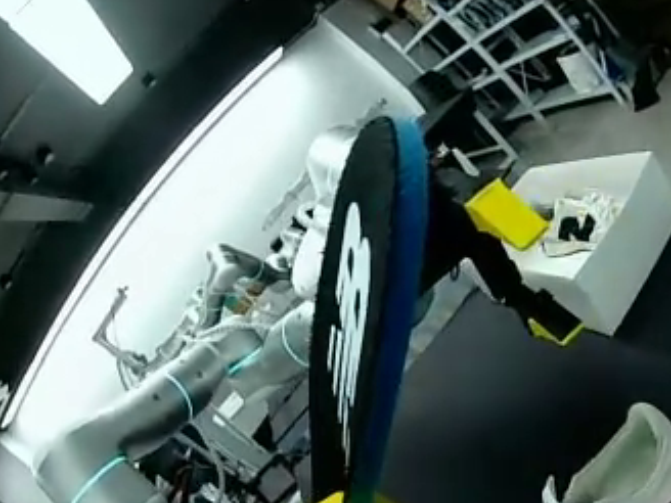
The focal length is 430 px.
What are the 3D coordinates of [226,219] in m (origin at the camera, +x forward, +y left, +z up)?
(4.698, 1.213, 0.379)

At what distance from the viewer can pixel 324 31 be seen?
15.921 ft

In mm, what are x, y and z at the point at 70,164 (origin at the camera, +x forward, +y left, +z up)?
(4031, 2879, 1091)

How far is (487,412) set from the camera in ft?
2.25

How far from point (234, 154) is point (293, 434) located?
3.93m

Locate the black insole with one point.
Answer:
(359, 305)

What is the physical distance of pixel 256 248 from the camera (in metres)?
4.74

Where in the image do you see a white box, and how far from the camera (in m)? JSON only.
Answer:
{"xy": [614, 244], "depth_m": 0.555}

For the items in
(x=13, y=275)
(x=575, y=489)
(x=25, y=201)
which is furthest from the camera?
(x=13, y=275)

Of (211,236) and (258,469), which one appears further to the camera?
(211,236)

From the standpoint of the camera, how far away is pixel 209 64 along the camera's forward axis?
456.1 centimetres

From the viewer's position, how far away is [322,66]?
15.936 ft

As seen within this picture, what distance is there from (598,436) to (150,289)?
4793 millimetres

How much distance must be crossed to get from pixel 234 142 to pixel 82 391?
3.48 m

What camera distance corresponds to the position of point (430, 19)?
409.1 centimetres

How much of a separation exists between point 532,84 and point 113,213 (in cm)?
474.8

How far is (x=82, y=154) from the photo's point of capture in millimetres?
4140

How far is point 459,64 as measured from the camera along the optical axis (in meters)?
4.74

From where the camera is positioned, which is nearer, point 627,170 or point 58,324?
point 627,170
